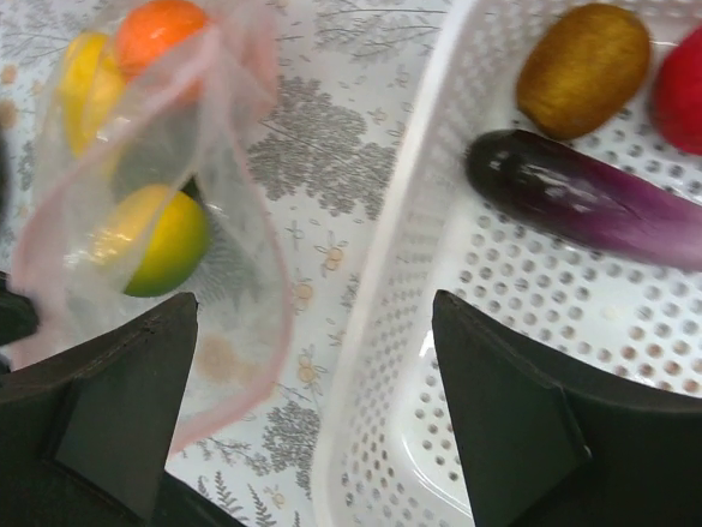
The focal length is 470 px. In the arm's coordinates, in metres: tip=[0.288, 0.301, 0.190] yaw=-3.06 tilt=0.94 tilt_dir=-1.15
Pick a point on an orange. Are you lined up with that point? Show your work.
Orange: at (165, 22)
Where the gripper would land if lowered vertically: (399, 279)
Error right in the picture ~ -0.142 m
Error up in the picture ~ 0.154 m
Picture right, in the arm's axes = (cos(yaw), sin(yaw)) = (cos(-3.06), sin(-3.06)) = (-0.997, -0.082)
Picture up, in the arm's axes = (-sin(yaw), cos(yaw)) = (0.082, -0.997)
Move = error right * picture right + error up * picture up = -0.142 * (-0.997, -0.082) + 0.154 * (0.082, -0.997) = (0.154, -0.142) m
New position = tip + move = (0.288, 0.301) + (0.154, -0.142) = (0.442, 0.159) m
Length of the move = sqrt(0.154**2 + (-0.142)**2) = 0.209 m
Lined up (within 0.02 m)? 0.209 >= 0.02, so no
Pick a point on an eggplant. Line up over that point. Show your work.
Eggplant: at (540, 181)
Where the gripper would land if lowered vertically: (399, 279)
Error right in the picture ~ 0.067 m
Error up in the picture ~ 0.051 m
Picture right, in the arm's axes = (cos(yaw), sin(yaw)) = (cos(-3.06), sin(-3.06)) = (-0.997, -0.082)
Picture up, in the arm's axes = (-sin(yaw), cos(yaw)) = (0.082, -0.997)
Move = error right * picture right + error up * picture up = 0.067 * (-0.997, -0.082) + 0.051 * (0.082, -0.997) = (-0.063, -0.056) m
New position = tip + move = (0.288, 0.301) + (-0.063, -0.056) = (0.225, 0.245) m
Length of the move = sqrt((-0.063)**2 + (-0.056)**2) = 0.084 m
Lined up already (within 0.02 m)? 0.084 >= 0.02, so no
